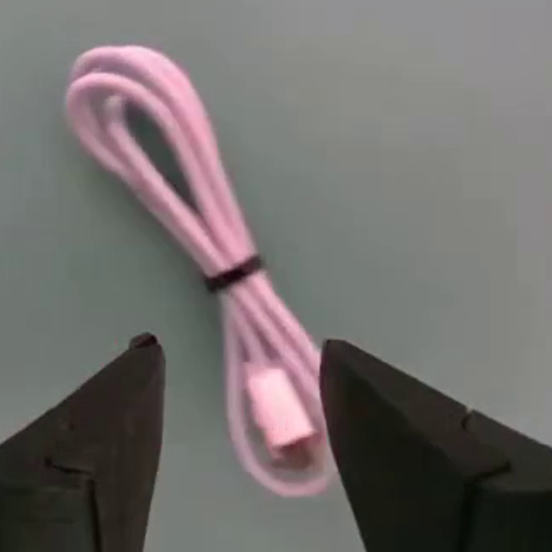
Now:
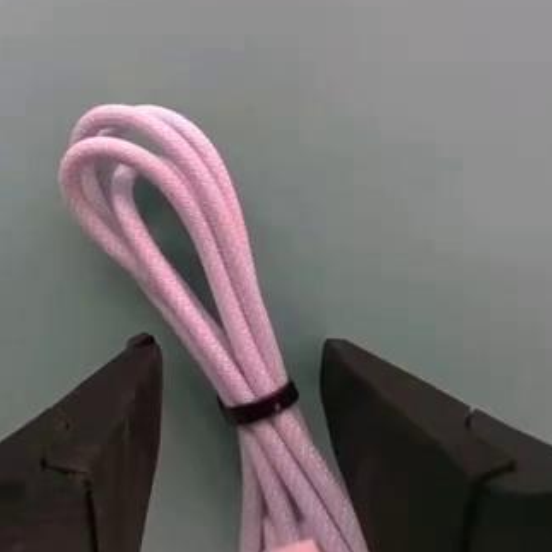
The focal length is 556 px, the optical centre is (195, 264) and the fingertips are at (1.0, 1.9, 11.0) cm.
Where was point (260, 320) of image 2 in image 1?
[231, 208]
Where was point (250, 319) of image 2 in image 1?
[224, 208]
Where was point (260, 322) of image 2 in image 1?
[231, 208]
